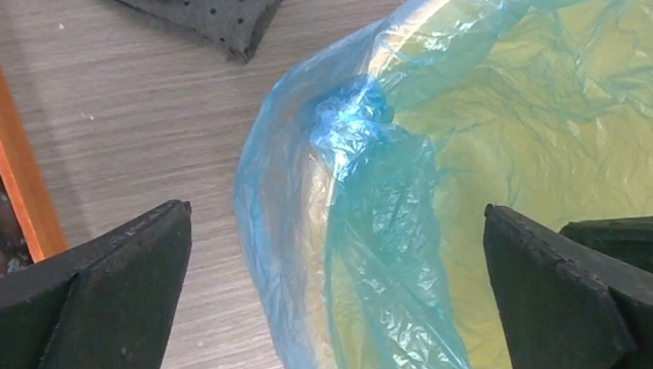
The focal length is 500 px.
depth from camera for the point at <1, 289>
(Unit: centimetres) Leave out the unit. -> 8.4
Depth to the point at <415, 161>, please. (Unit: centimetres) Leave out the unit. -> 18.1
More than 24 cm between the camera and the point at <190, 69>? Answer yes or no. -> Yes
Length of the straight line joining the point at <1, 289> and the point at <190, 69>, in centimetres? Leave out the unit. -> 32.6
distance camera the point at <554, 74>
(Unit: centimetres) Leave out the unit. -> 26.6
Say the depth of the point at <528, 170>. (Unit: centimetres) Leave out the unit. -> 36.4
